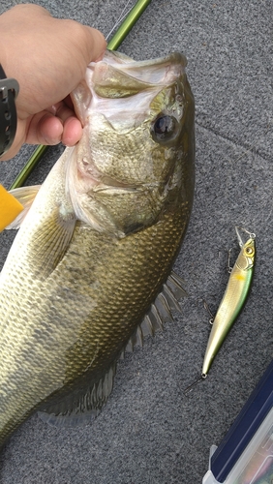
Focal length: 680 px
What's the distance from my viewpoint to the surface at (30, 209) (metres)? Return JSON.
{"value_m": 0.421}

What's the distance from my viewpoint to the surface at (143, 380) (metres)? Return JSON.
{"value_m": 0.522}

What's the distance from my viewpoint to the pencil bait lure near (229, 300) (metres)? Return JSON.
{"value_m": 0.498}

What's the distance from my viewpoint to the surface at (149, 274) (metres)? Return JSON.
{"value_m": 0.416}

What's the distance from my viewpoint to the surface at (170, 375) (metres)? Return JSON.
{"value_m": 0.520}

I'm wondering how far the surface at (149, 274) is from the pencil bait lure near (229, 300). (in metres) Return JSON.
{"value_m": 0.104}

